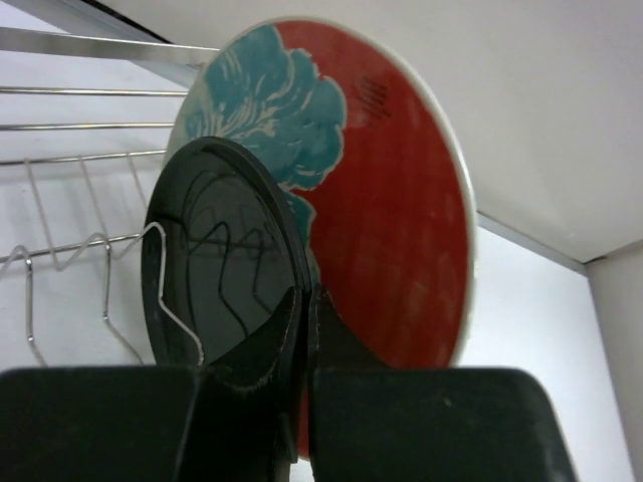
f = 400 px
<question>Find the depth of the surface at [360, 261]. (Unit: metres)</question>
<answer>Close to 0.18 m.</answer>
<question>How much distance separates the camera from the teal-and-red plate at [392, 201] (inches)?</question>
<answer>Roughly 6 in from the viewpoint.</answer>
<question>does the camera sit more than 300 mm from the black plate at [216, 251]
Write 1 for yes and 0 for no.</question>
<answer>0</answer>
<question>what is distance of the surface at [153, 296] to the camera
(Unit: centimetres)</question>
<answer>Approximately 22 cm.</answer>
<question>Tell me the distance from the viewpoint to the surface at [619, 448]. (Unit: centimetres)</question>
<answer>Looks like 51 cm.</answer>
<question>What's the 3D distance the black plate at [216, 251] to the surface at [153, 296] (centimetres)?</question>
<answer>About 6 cm apart.</answer>
